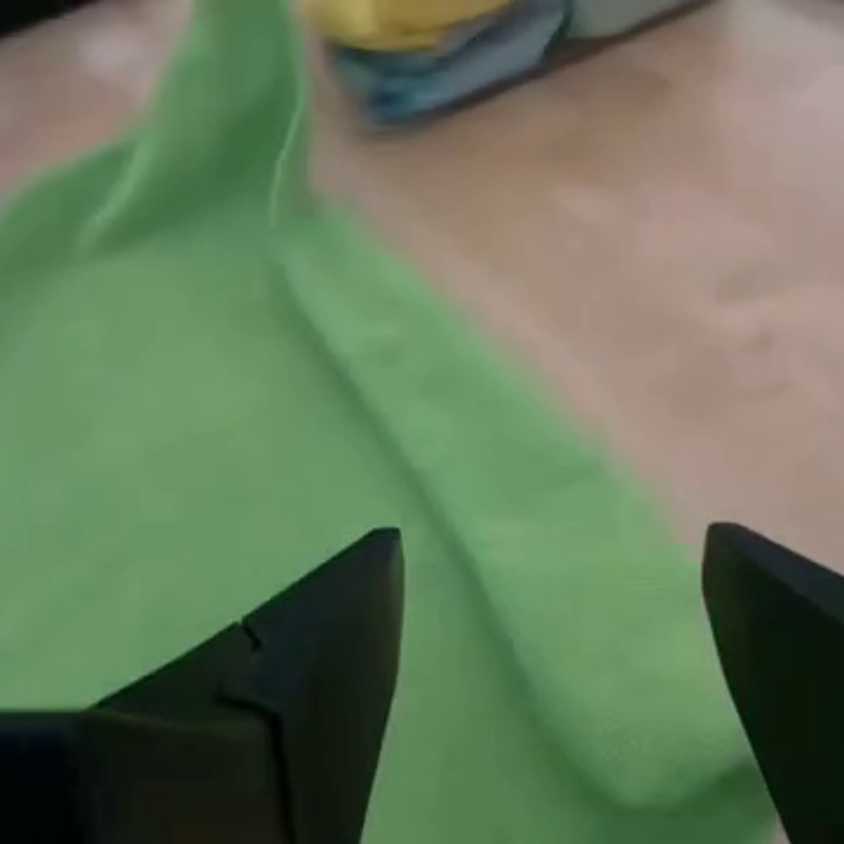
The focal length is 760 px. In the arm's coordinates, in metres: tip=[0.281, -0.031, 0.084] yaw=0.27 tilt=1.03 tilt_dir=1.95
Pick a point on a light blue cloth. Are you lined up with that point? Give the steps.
Light blue cloth: at (465, 66)
Where the gripper would land, going straight down: (590, 731)
Error right in the image: about -0.032 m
Error up in the image: about 0.299 m
Image right, in the arm's axes = (cos(yaw), sin(yaw)) = (cos(0.27), sin(0.27)) = (0.964, 0.267)
Image up, in the arm's axes = (-sin(yaw), cos(yaw)) = (-0.267, 0.964)
Move = error right * image right + error up * image up = -0.032 * (0.964, 0.267) + 0.299 * (-0.267, 0.964) = (-0.111, 0.280) m
Goal = tip + move = (0.281, -0.031) + (-0.111, 0.280) = (0.170, 0.249) m
Distance to move = sqrt((-0.111)^2 + 0.280^2) = 0.301 m
Lined up (within 0.02 m)? 0.301 >= 0.02, so no
